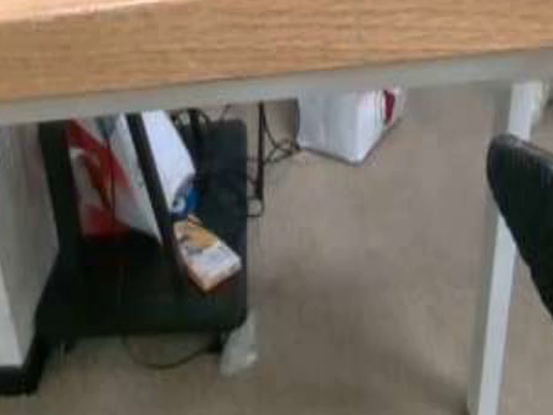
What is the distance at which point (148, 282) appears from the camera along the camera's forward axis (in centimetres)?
124.1

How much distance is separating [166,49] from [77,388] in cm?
107.6

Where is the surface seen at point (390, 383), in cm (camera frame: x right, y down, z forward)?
(19.9, 23.7, 115.0)

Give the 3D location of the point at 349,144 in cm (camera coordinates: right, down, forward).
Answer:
(19.1, -13.1, 165.3)

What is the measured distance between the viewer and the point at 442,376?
115.8 cm

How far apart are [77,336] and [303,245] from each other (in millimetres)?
542

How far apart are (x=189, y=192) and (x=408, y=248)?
1.675 ft

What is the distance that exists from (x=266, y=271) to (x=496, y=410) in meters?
0.509

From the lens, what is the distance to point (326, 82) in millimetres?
180

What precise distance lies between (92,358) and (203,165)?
1.615 ft

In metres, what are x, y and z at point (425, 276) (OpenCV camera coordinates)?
(0.310, 0.107, 1.347)

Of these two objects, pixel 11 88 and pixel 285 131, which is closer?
pixel 11 88

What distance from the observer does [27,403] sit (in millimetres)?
1121

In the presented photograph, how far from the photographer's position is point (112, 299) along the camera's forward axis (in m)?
1.209

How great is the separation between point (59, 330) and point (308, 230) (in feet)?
1.999

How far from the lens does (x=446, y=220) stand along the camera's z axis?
1.483 metres

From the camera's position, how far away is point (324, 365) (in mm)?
1177

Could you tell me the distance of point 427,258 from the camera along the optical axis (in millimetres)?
1385

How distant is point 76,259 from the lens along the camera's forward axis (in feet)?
4.054

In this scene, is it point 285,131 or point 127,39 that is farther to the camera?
point 285,131

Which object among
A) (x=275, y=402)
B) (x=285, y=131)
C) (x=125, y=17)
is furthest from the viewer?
(x=285, y=131)

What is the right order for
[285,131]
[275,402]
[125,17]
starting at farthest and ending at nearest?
[285,131] > [275,402] > [125,17]

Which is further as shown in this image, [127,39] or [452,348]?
[452,348]
